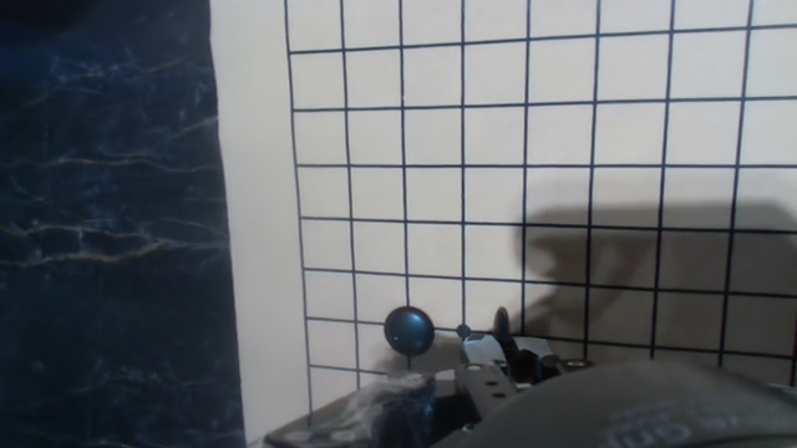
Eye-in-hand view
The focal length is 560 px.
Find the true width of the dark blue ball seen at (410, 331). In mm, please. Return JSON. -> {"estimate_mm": 21}
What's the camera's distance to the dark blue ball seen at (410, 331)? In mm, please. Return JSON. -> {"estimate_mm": 236}
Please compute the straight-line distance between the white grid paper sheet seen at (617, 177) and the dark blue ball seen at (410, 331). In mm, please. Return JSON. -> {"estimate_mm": 102}
